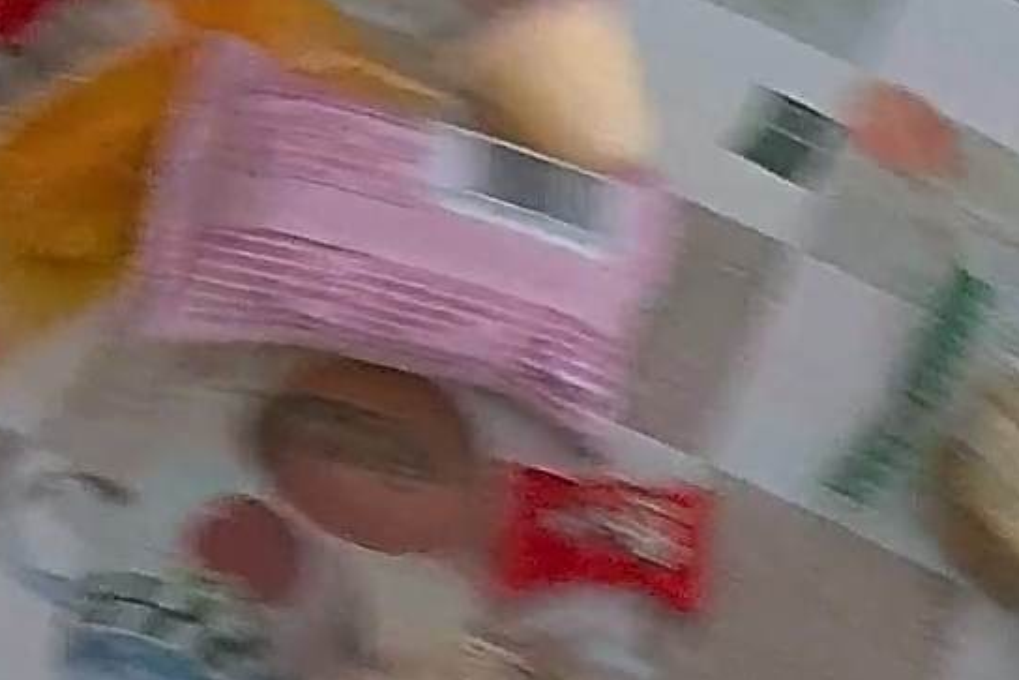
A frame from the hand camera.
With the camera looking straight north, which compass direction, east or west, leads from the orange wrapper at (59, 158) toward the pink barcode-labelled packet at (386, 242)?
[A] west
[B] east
B
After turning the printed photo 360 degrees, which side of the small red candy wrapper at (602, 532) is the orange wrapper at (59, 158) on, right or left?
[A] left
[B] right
A
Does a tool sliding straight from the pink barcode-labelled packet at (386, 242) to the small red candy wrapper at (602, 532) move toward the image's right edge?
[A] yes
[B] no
A
